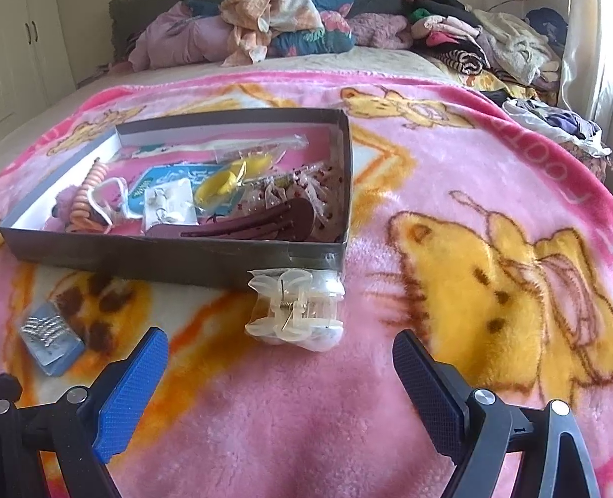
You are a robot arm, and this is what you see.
Depth check: which is nearer the camera, the point at column 254, row 333 or the shallow dark box located at column 164, row 263? Answer in a sentence.
=> Of the point at column 254, row 333 and the shallow dark box located at column 164, row 263, nearest the camera position is the point at column 254, row 333.
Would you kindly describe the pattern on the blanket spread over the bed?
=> The blanket has yellow cartoon animals on a pink background.
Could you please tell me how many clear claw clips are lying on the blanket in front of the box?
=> There is one clear claw clip in front of the box.
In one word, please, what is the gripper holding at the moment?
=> Nothing
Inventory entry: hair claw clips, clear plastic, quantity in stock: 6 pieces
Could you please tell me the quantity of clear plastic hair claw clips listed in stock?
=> The listed quantity in stock is 6 pieces.
